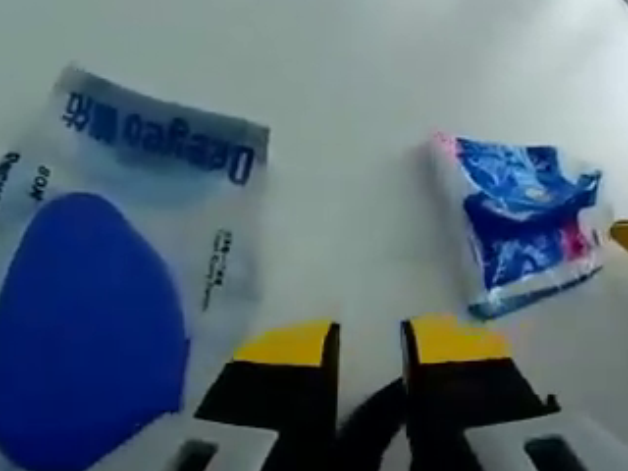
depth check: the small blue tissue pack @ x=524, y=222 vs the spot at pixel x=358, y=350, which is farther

The small blue tissue pack @ x=524, y=222 is further away.

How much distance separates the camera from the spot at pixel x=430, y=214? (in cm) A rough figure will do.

I'd say 22 cm.

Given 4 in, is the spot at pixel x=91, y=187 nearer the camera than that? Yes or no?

No.

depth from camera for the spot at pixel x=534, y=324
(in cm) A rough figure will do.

The depth is 21 cm.

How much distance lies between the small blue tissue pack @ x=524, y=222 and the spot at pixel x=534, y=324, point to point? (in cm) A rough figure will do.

The distance is about 6 cm.

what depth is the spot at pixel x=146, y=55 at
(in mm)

195 mm, roughly.

